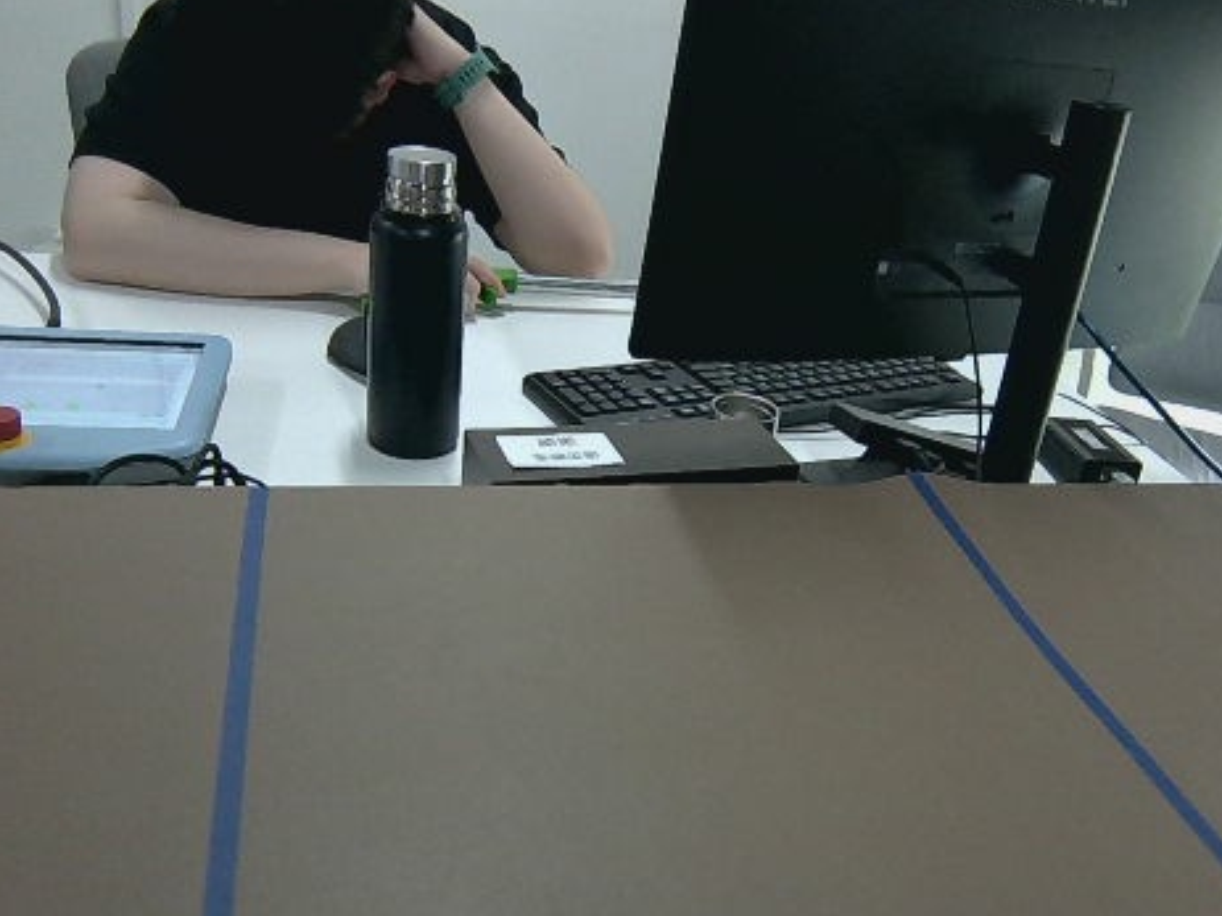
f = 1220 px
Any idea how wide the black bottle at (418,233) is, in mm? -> 65 mm
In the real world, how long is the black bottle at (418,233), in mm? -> 231 mm
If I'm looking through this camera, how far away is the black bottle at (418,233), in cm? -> 86.4 cm
